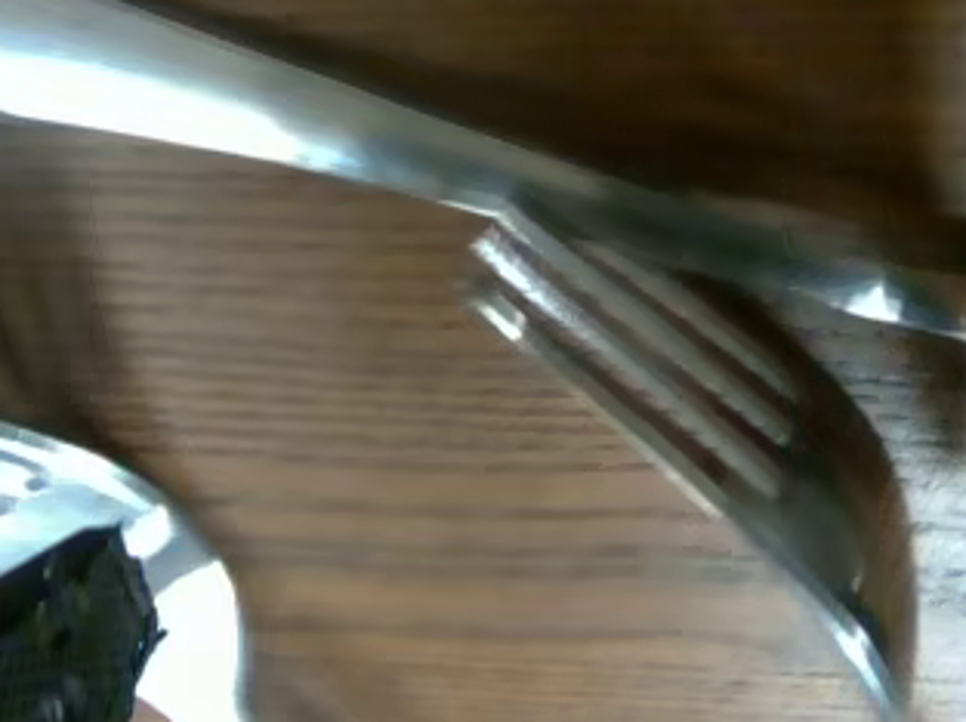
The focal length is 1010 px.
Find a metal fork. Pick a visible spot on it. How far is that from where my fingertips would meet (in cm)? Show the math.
Where the fingertips would meet: at (572, 583), depth ≈ 9.5 cm
Metal fork: at (739, 424), depth ≈ 10.3 cm
Ahead = object depth − fingertip depth = 10.3 − 9.5 = 0.8 cm
Right of the fingertips ≈ 1.7 cm
Down from the fingertips ≈ -1.3 cm
Total distance = √(ahead² + right² + down²) = √(0.8² + 1.7² + (-1.3)²) = 2.3 cm
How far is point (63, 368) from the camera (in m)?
0.11
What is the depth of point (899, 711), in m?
0.12
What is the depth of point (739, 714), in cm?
12.3
